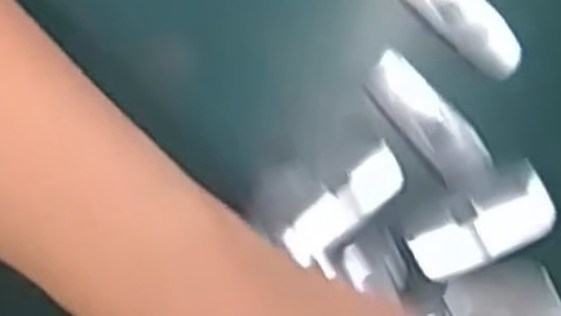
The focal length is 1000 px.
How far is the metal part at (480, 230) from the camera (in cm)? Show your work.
Opposite edges: (413, 261), (546, 191)
Actual span ≈ 5.0 cm
Span in pixels = √((546 - 413)² + (261 - 191)²) = 150 px
Depth = focal length × actual span / span in pixels = 1000 × 5.0 / 150 = 33.3 cm
